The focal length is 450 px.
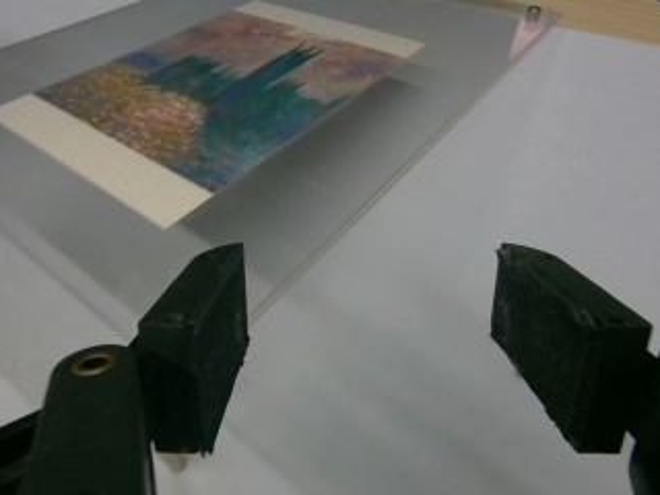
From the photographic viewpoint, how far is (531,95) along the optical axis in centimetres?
24.8

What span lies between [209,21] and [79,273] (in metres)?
0.172

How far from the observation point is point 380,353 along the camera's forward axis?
175 millimetres

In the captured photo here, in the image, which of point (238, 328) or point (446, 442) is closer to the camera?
point (238, 328)

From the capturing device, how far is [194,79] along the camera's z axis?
224 mm

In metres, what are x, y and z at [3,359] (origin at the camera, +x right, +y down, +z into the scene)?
(-0.142, 0.049, 0.194)

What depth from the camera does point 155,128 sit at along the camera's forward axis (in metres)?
0.193

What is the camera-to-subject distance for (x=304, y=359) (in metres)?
0.178

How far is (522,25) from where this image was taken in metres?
0.286

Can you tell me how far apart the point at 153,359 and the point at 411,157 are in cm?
19.0

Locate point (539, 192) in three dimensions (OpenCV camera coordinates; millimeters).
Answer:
(99, -26, 210)

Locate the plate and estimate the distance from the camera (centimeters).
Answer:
[29, 207], 24.8 centimeters

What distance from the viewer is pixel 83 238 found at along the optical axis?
9.03 inches

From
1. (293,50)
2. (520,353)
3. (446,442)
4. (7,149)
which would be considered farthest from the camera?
(7,149)

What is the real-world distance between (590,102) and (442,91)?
3.11 inches

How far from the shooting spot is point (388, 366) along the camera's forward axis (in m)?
0.172

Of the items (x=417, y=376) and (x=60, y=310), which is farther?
(x=60, y=310)

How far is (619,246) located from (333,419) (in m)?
0.140
